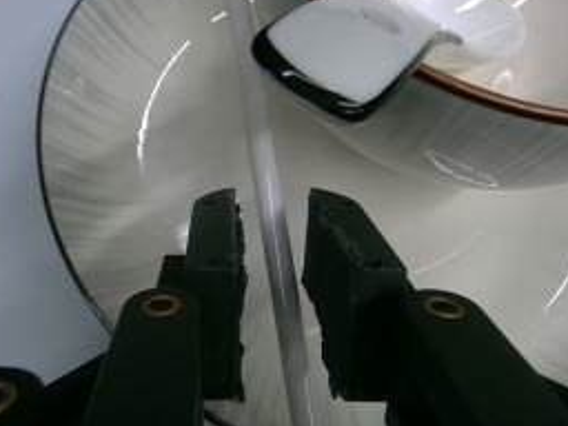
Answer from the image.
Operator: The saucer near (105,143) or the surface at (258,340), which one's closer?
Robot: the surface at (258,340)
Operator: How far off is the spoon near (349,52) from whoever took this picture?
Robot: 6.1 cm
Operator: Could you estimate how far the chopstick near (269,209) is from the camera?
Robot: 9.6 cm
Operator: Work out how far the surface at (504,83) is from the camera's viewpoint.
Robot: 14.3 cm
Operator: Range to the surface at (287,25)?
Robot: 6.0 cm
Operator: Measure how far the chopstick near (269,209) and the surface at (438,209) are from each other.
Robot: 7.1 cm
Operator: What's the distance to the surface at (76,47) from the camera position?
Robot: 12.7 cm
